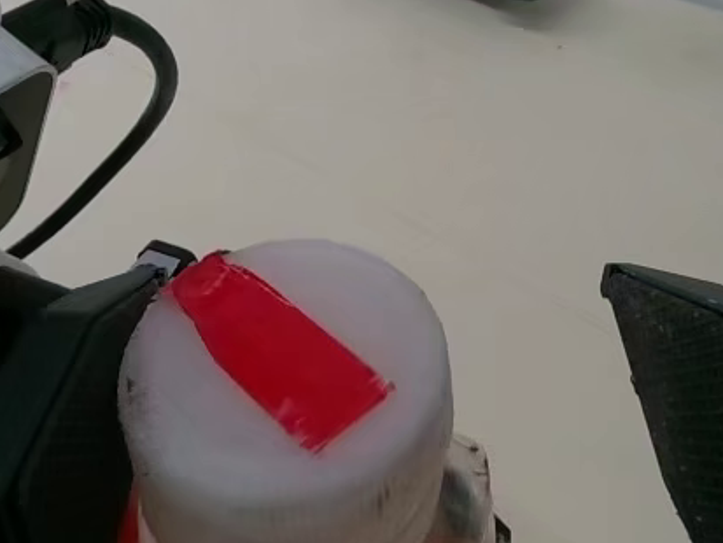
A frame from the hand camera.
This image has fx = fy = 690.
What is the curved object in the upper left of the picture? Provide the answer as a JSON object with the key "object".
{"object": "black cable"}
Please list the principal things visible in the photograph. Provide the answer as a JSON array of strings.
["white cylindrical object", "red strip", "black gripper fingers", "black cable", "pale surface"]
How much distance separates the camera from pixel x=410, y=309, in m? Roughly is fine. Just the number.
0.09
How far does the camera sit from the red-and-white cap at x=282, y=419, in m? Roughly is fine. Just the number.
0.08
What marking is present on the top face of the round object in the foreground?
A diagonal red strip
